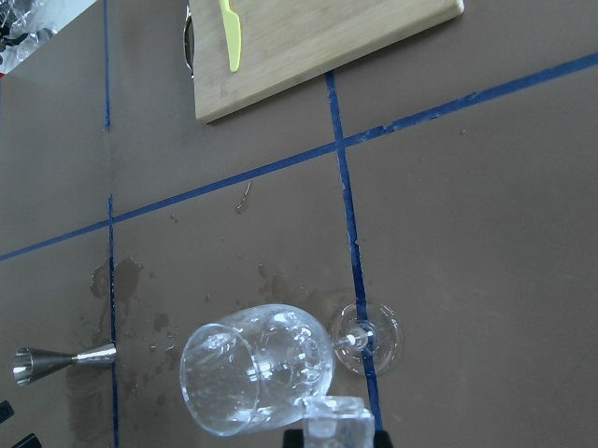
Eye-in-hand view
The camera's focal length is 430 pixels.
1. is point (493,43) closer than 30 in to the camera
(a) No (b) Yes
b
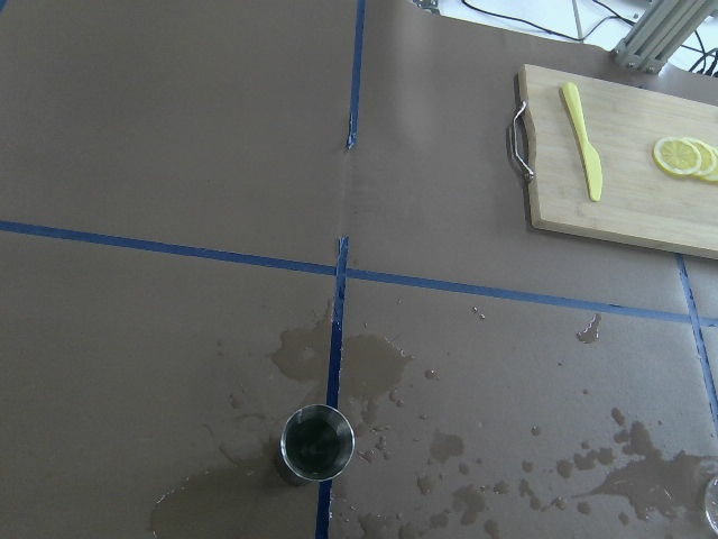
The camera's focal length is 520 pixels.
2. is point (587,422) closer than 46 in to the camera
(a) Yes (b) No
a
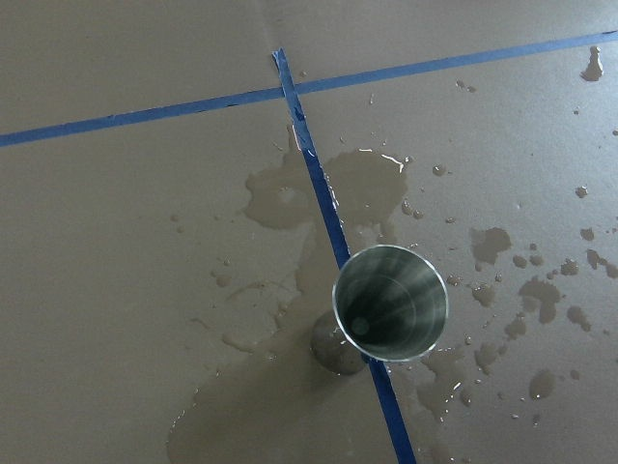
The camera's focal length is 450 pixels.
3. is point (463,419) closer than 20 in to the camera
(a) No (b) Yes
b
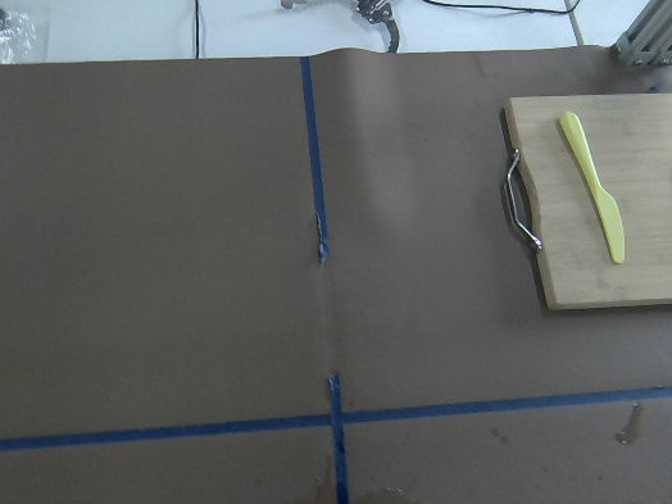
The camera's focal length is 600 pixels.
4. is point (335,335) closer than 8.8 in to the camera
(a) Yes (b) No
b
